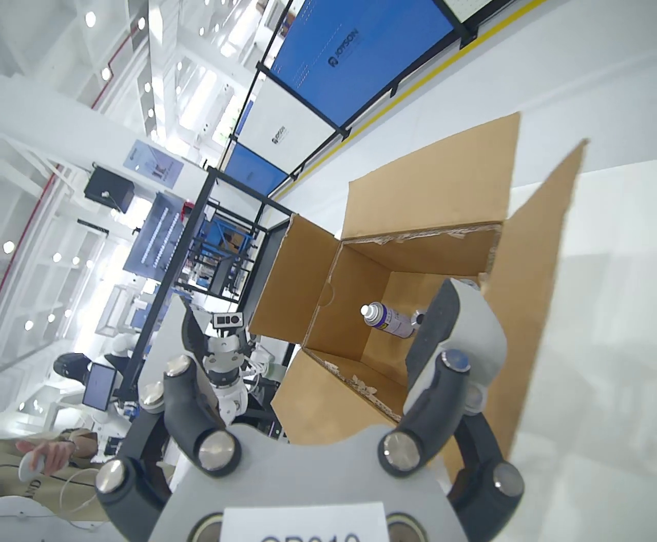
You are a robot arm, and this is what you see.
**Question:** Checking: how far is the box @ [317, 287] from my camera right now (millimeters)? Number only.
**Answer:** 503

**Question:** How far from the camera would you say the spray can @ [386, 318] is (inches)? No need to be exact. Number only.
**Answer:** 17

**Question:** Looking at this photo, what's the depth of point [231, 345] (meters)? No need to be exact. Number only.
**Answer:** 0.46

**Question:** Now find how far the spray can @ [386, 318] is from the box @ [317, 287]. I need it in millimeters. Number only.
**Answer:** 147

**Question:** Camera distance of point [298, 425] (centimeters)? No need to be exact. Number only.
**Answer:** 38

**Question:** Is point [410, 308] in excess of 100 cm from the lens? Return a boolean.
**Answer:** false

